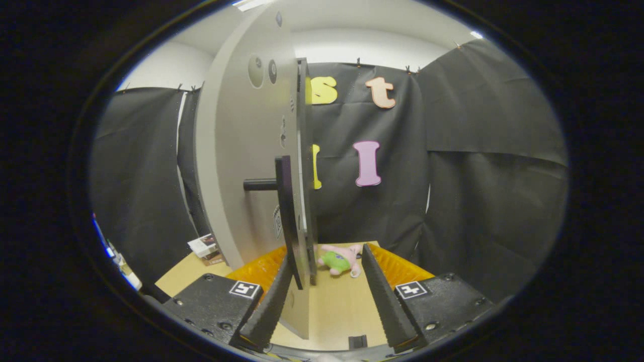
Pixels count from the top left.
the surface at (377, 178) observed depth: 0.976 m.
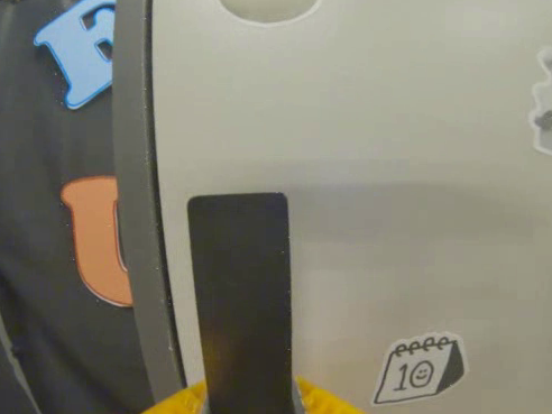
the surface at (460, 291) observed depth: 0.154 m.
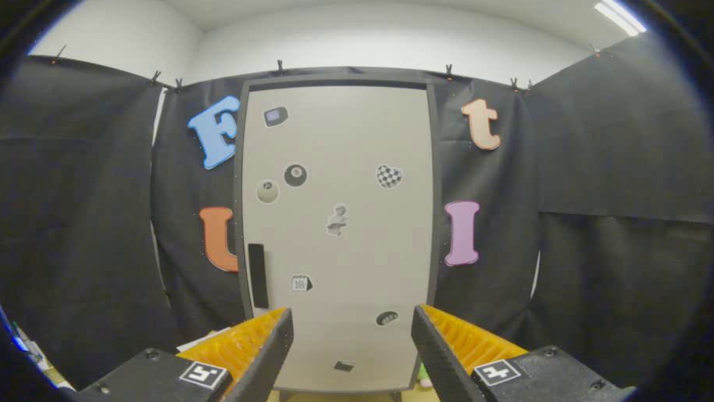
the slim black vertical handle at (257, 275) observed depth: 0.403 m.
